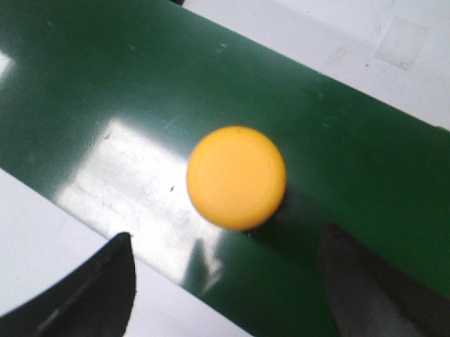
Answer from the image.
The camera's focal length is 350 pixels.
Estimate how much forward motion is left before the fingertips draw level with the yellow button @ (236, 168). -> 0.7 inches
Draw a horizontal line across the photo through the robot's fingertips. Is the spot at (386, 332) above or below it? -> below
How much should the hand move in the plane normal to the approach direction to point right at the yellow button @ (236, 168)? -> 0.1 inches right / 0.9 inches up
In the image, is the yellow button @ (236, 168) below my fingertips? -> no
